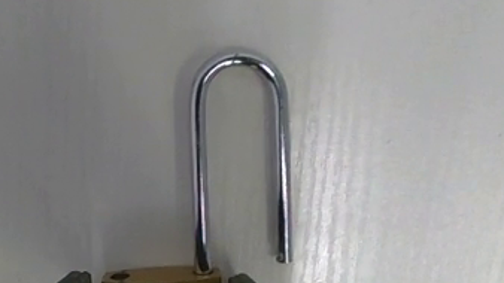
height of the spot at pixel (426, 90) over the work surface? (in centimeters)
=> Its height is 0.0 cm.
